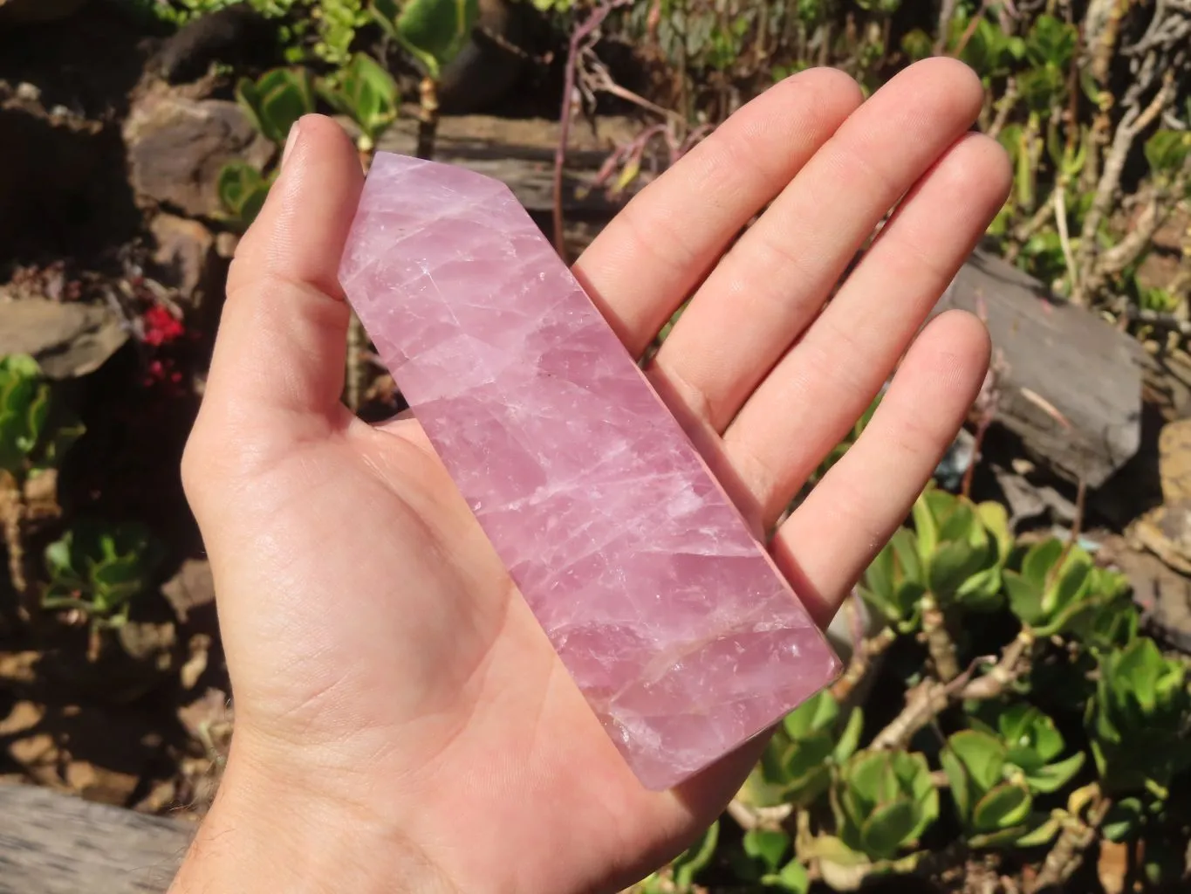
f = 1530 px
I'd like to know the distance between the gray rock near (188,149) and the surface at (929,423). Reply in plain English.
Measured in 3D, the distance from the gray rock near (188,149) to the surface at (929,423) is 467 mm.
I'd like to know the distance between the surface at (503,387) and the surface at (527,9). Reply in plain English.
Measured in 3D, the distance from the surface at (503,387) to the surface at (527,9) is 617 mm.
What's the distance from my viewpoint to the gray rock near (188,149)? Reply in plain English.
The z-distance from the camera to the gray rock near (188,149) is 802 mm.
